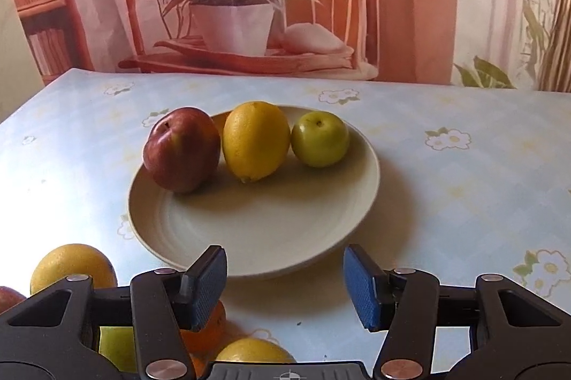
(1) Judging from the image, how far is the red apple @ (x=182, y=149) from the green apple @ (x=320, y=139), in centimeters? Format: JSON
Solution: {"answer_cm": 10.7}
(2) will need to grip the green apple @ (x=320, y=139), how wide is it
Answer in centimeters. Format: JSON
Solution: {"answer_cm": 4.8}
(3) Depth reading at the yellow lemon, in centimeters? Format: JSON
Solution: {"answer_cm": 30.5}
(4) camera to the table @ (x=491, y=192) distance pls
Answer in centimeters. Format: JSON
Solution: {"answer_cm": 29.5}
